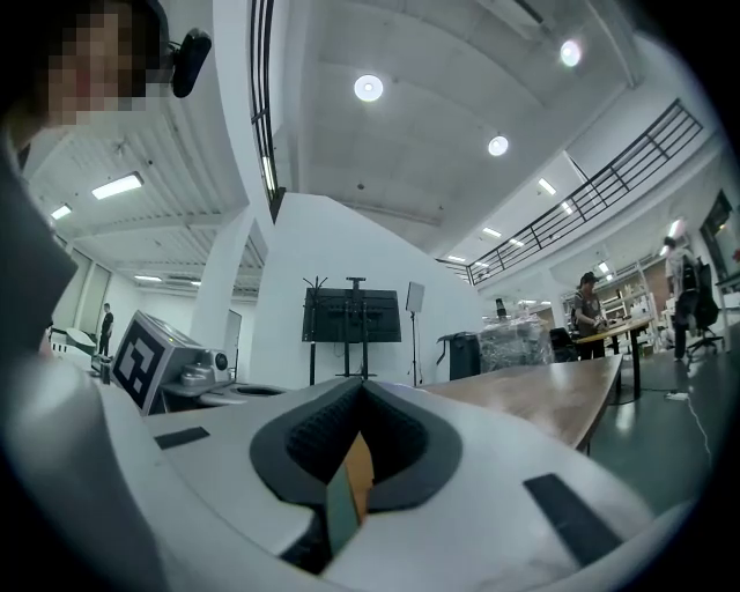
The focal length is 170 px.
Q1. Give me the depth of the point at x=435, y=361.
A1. About 248.9 centimetres

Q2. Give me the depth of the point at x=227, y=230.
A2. About 138.9 centimetres

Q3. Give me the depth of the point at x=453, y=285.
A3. About 307.9 centimetres

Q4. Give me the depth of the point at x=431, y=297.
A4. About 283.4 centimetres

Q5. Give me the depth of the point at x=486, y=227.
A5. About 536.3 centimetres

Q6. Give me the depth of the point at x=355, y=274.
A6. About 257.9 centimetres

